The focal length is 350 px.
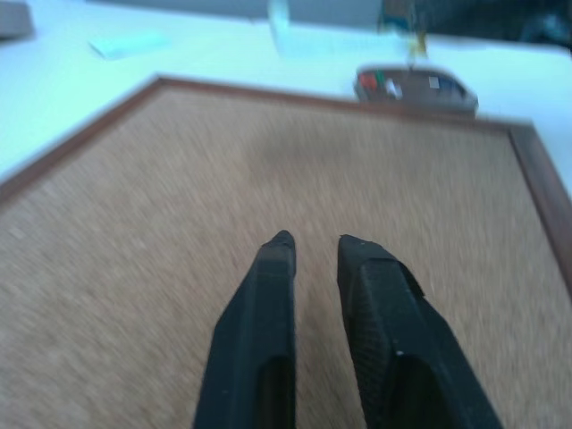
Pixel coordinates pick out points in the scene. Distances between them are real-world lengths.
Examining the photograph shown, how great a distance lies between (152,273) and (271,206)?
0.207ft

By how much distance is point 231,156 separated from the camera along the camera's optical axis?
0.675 ft

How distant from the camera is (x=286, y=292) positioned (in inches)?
2.75

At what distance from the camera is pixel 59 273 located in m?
0.139

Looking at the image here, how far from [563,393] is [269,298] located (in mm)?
104

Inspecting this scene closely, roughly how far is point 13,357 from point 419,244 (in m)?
0.157

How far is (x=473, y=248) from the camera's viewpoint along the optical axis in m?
0.152

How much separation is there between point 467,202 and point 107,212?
178 mm

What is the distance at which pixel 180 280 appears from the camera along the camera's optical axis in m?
0.138

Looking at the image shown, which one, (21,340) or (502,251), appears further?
(502,251)

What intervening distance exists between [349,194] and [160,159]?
0.110m

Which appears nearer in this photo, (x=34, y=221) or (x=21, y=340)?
(x=21, y=340)

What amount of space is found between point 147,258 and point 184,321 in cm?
3.6

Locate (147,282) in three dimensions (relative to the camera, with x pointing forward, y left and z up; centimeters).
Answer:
(13.6, 5.5, -2.6)

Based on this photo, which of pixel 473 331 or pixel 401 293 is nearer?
pixel 401 293

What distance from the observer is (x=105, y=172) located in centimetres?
19.3

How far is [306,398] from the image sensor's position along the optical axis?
0.100 metres

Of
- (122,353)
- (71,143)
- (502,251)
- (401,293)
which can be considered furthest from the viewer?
(71,143)

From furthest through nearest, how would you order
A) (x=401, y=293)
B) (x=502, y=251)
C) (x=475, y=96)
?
(x=475, y=96) > (x=502, y=251) > (x=401, y=293)

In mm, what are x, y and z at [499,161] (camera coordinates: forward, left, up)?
(206, -126, 33)

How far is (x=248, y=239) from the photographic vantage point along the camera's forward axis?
0.155 metres

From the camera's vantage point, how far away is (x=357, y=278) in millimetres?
73

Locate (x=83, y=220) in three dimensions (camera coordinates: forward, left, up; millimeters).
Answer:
(163, 95, -2)
